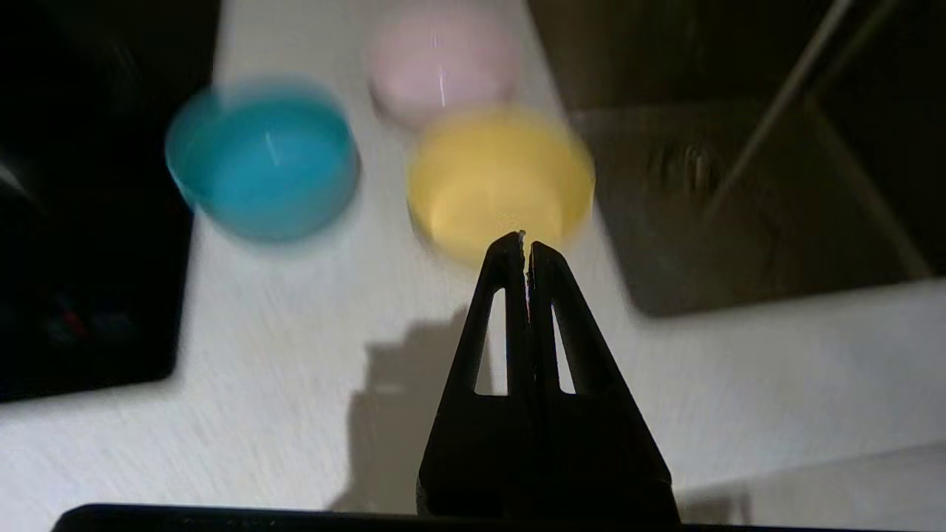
Input: Does the blue bowl at x=263, y=167 have a width larger than 55 millimeters? Yes or no?
Output: yes
Input: How far back from the lens is the blue bowl at x=263, y=167, in millimetres?
Output: 367 millimeters
Input: How far does the camera sit from the yellow bowl at x=499, y=178, in millimetres?
Output: 372 millimeters
